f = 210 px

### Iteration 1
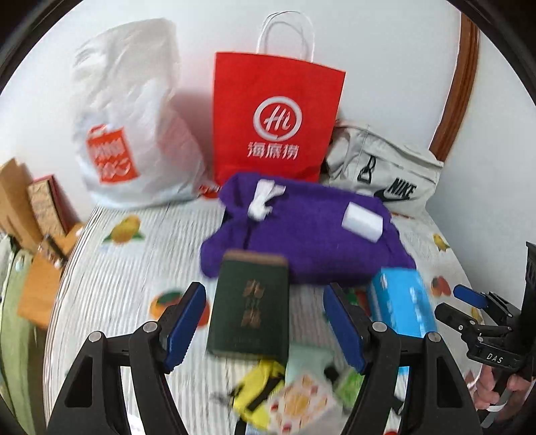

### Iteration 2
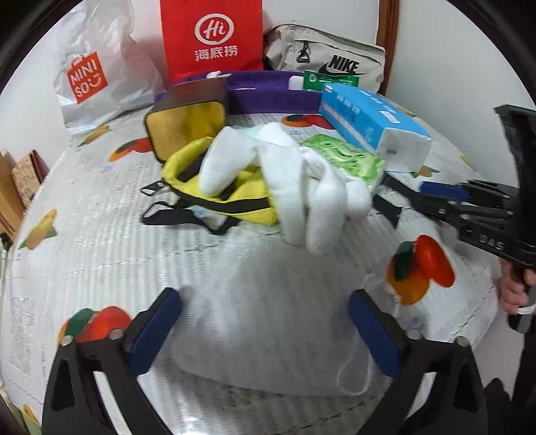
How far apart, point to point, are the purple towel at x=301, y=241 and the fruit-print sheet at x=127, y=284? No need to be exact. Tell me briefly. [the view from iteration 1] roughly 0.28 metres
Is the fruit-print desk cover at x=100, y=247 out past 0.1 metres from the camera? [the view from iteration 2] yes
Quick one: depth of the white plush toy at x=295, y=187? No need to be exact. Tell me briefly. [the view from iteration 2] The white plush toy at x=295, y=187 sits about 0.11 metres away.
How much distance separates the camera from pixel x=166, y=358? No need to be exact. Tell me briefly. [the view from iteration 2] About 0.09 metres.
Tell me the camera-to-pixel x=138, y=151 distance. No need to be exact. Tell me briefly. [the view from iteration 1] 0.24 metres.
